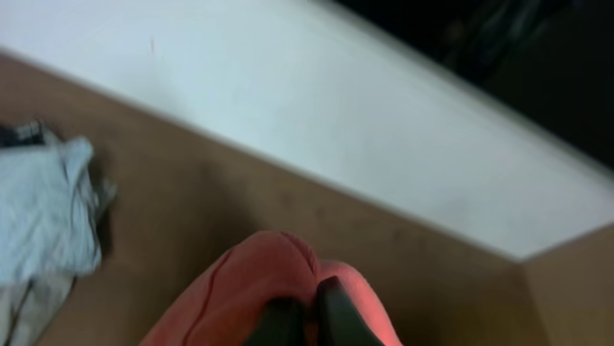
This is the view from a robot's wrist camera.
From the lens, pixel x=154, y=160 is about 639 millimeters away.
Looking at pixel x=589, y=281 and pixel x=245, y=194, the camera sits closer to pixel x=245, y=194.
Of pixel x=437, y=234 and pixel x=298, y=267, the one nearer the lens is pixel x=298, y=267.
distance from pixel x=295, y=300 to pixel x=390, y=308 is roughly 710 millimeters
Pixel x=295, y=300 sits 73 millimeters from the camera.
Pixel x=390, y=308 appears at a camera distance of 700 millimeters.
